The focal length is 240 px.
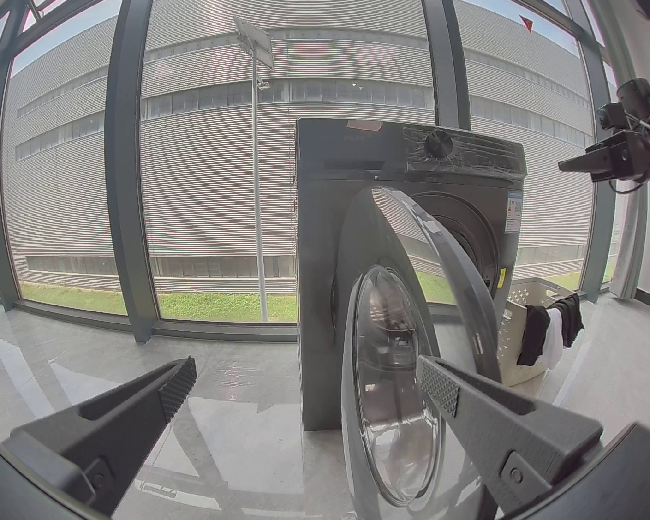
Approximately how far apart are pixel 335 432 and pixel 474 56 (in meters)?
1.674

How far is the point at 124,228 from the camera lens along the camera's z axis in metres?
0.829

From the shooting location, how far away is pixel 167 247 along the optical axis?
100.3cm

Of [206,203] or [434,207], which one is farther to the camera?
[206,203]

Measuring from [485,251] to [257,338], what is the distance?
984mm

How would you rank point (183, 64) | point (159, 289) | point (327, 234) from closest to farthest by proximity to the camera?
point (327, 234), point (183, 64), point (159, 289)

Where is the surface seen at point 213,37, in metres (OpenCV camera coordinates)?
(-0.494, -1.025, 0.753)

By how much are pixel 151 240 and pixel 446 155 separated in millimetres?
1231

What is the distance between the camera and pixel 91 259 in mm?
968

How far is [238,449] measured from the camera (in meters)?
0.563

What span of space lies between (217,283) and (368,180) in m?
0.921

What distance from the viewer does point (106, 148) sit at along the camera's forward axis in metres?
0.700

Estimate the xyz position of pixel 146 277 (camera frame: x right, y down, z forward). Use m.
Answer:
(-0.878, 0.099, 0.996)

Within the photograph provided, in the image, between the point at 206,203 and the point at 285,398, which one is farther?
the point at 206,203

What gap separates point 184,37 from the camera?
0.731m

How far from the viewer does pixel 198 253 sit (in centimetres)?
102.8

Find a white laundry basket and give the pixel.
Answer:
(524,293)

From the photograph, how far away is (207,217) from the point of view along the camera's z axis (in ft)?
3.241
